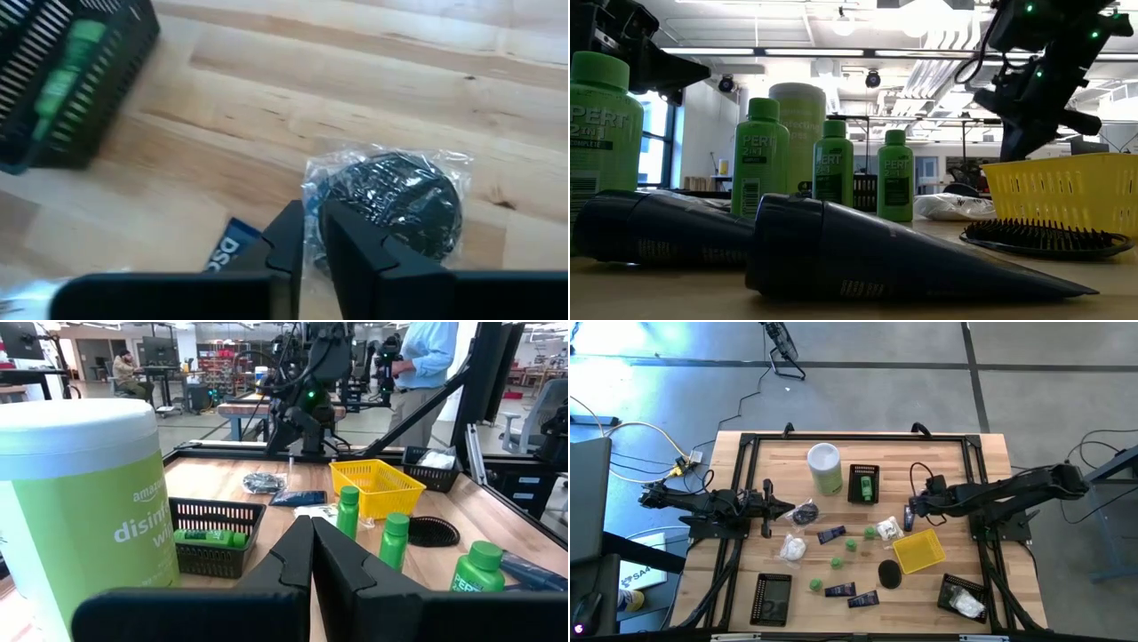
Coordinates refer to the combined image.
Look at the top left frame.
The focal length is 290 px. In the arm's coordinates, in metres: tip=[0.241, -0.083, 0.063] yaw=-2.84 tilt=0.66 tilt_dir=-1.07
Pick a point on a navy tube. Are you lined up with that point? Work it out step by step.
Navy tube: at (228, 252)
Spot straight below the gripper: (326, 223)
Gap right in the picture ≈ -0.060 m
Gap up in the picture ≈ -0.018 m
Picture right, in the arm's axes = (cos(yaw), sin(yaw)) = (cos(-2.84), sin(-2.84)) = (-0.955, -0.297)
Picture up, in the arm's axes = (-sin(yaw), cos(yaw)) = (0.297, -0.955)
Move = gap right × picture right + gap up × picture up = -0.060 × (-0.955, -0.297) + (-0.018) × (0.297, -0.955) = (0.052, 0.035) m
Target = tip + move = (0.241, -0.083) + (0.052, 0.035) = (0.293, -0.048) m
Distance to move = √(0.052² + 0.035²) = 0.063 m
Lined up (within 0.02 m)? 0.063 ≥ 0.02, so no
